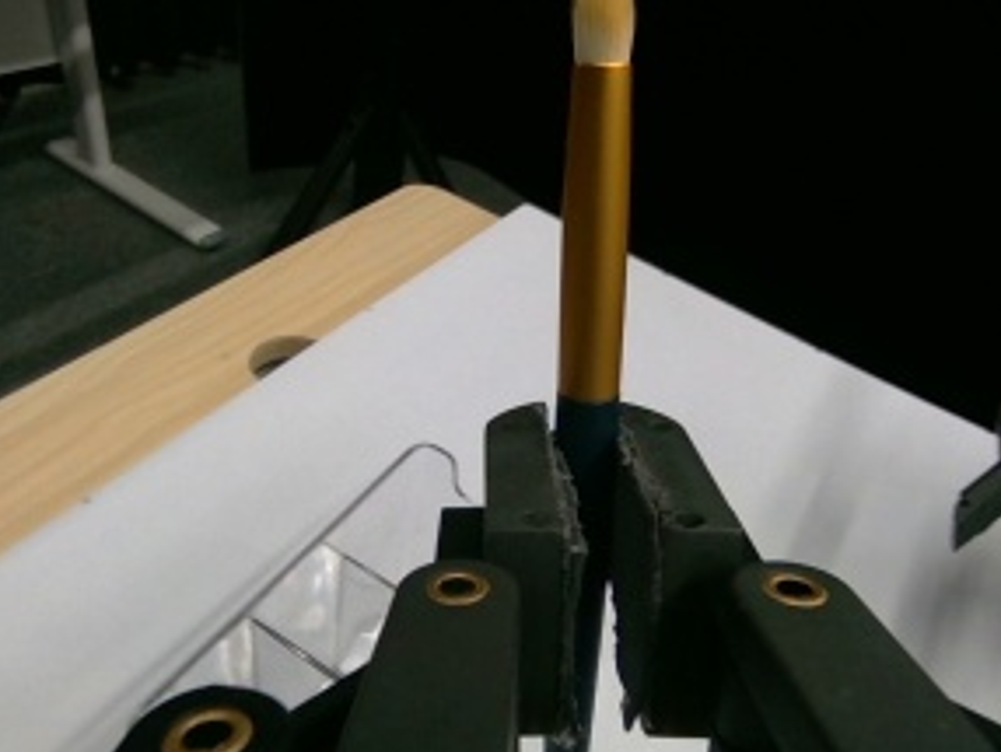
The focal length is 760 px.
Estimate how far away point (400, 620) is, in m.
0.066
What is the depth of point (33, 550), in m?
0.316
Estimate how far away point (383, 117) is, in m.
1.538
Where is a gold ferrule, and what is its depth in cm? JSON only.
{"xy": [596, 180], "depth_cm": 8.7}
